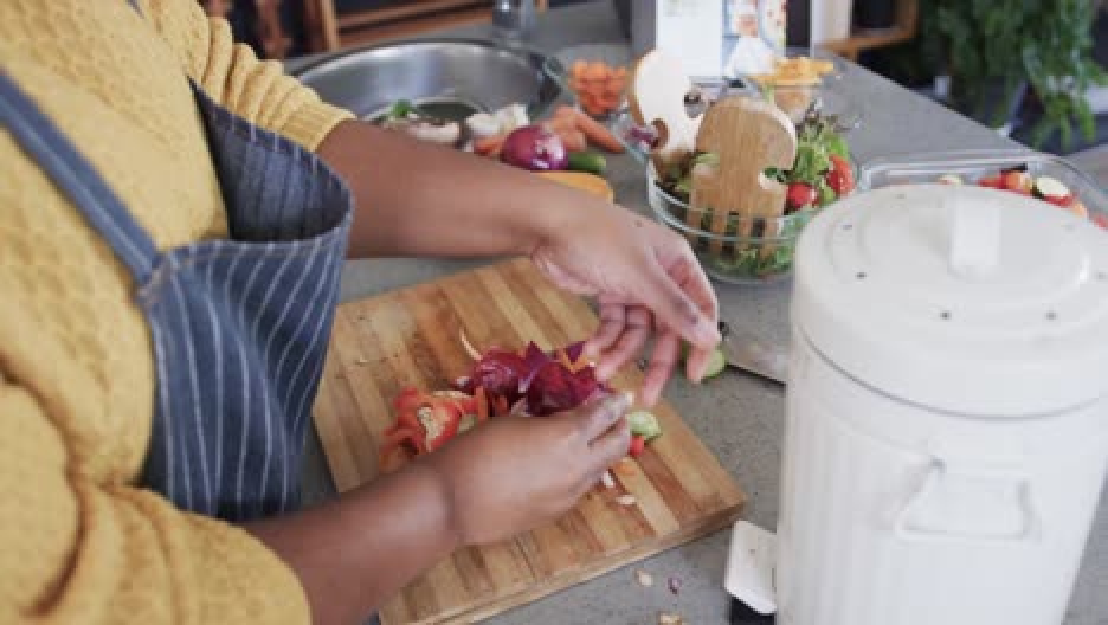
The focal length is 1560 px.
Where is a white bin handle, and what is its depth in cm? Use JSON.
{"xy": [969, 505], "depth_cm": 93.9}
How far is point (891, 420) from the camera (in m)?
0.930
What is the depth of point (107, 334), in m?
0.924
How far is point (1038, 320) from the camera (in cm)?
90.7
